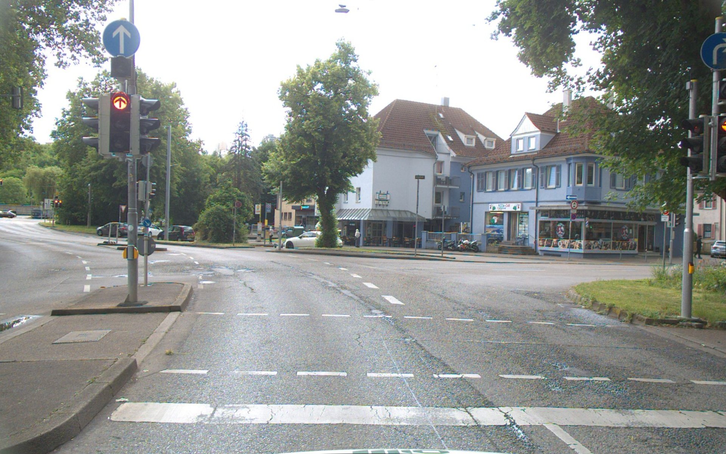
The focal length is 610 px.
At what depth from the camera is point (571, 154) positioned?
4405 cm

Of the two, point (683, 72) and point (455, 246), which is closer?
point (683, 72)

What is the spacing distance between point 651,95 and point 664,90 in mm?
413

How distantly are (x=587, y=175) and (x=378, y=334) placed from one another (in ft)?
126

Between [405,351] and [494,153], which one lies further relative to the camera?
[494,153]

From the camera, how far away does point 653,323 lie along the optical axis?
10471 mm

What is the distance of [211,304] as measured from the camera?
1138cm

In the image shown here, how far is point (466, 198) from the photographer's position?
202 ft

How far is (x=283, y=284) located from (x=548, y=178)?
35751 mm

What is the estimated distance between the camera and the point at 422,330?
906 centimetres

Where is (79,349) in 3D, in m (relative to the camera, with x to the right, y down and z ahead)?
(-3.35, 1.40, 7.07)

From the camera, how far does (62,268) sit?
64.9 feet

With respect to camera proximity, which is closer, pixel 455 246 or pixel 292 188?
pixel 292 188

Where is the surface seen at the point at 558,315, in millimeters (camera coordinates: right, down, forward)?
(3601, 1661, 11592)

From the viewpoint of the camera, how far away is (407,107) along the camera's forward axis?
6379 cm

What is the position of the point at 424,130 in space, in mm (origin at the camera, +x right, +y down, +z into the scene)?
(5602, -8914, 61603)

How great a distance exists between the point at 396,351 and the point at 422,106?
5902 cm

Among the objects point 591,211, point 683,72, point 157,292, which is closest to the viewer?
point 157,292

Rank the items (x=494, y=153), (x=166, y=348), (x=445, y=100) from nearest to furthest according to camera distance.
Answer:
(x=166, y=348) < (x=494, y=153) < (x=445, y=100)

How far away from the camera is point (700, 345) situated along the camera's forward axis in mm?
8628

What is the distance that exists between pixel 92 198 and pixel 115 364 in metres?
79.3

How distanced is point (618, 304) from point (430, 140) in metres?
52.9

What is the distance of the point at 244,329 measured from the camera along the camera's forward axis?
8.78 meters
